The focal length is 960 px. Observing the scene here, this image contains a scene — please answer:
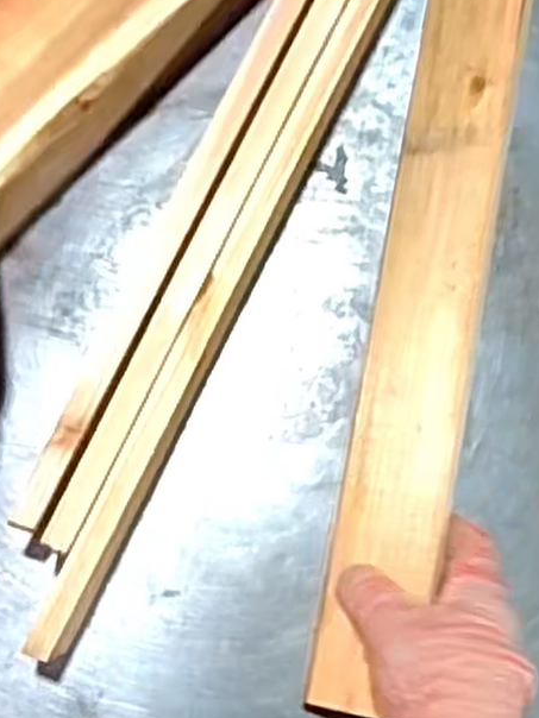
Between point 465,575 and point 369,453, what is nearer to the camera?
point 465,575

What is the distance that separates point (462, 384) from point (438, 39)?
8.22 inches

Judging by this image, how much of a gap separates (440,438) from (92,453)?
180 mm

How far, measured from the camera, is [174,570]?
0.531 m

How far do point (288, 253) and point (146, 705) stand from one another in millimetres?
268

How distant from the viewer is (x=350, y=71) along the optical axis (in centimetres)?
59.0

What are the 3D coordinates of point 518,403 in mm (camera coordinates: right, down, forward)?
(147, 26, 556)

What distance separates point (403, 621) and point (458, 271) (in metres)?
0.194

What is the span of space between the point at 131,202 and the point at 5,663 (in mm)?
266

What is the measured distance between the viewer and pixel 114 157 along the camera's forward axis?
571mm

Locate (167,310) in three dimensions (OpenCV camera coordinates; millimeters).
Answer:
(-51, -23, 492)

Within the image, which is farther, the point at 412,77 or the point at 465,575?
the point at 412,77

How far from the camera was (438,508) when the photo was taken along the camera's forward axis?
1.614 ft

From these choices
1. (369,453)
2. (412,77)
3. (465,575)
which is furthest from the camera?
(412,77)

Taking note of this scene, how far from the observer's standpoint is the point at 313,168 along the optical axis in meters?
0.580

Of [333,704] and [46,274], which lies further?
[46,274]

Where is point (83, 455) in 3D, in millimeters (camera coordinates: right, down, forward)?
(-91, 49, 479)

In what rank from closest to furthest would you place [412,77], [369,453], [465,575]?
[465,575]
[369,453]
[412,77]

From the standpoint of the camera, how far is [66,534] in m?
0.469

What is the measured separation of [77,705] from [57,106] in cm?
31.4

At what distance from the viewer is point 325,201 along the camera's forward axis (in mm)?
573

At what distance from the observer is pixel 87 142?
0.565 metres

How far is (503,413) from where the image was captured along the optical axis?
0.556 meters
